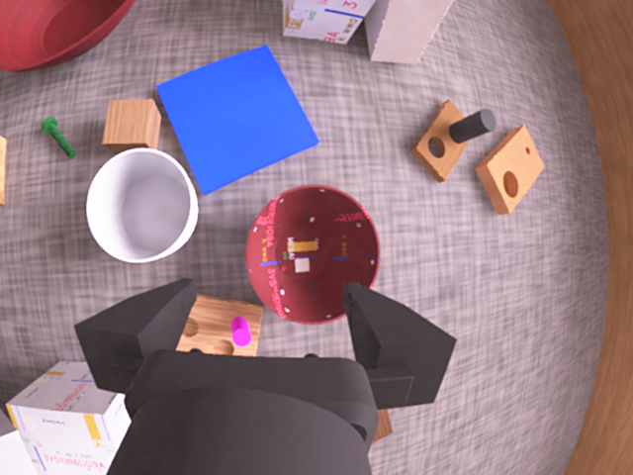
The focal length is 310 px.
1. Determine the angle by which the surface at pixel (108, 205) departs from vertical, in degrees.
3
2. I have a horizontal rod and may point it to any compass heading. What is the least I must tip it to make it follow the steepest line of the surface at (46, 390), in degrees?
90
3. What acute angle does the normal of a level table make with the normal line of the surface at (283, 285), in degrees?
42
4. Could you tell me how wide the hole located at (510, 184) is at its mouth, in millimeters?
32
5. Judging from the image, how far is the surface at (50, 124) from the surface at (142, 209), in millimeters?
121
